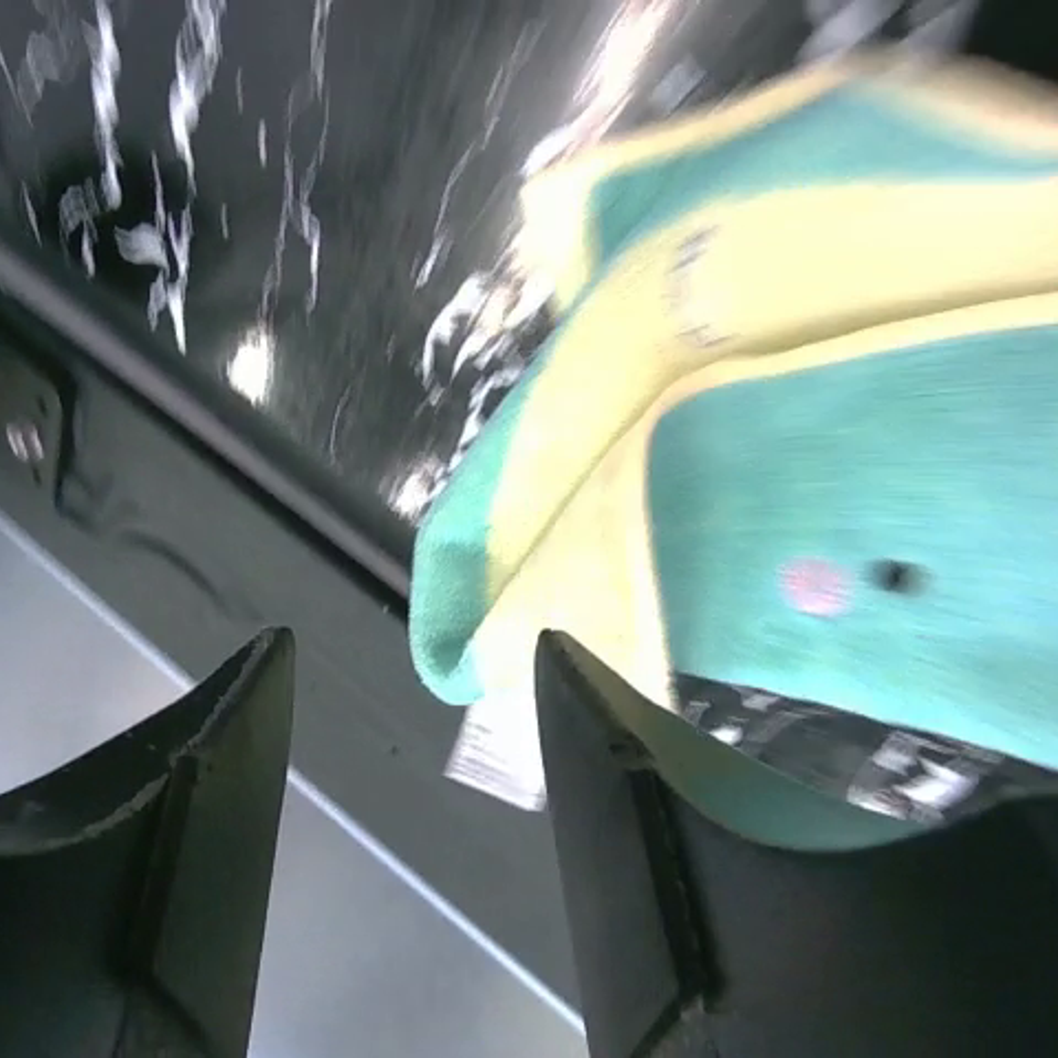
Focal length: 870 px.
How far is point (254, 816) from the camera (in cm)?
11.5
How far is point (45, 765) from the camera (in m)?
0.530
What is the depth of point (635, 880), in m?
0.083
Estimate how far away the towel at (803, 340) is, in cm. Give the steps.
True size ~ 14.8 cm
Edges: (763, 686), (836, 65)
Size in the image = sqrt((836 - 763)**2 + (686 - 65)**2) = 625 px
Distance from the camera = focal length * true size / size in the image = 870 * 14.8 / 625 = 20.6 cm
